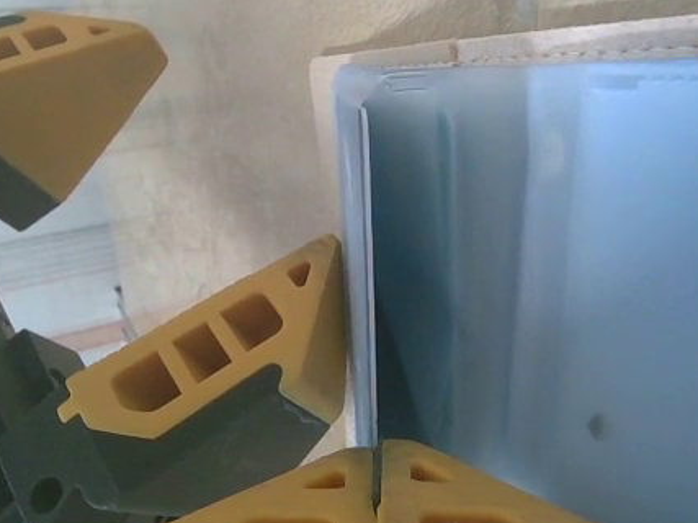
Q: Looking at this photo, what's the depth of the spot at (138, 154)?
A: 0.397 m.
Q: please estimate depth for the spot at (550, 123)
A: 0.083 m.
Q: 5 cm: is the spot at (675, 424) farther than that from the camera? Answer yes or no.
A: Yes.
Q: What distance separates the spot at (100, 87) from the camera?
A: 0.195 m.
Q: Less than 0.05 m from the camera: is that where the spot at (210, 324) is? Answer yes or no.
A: No.
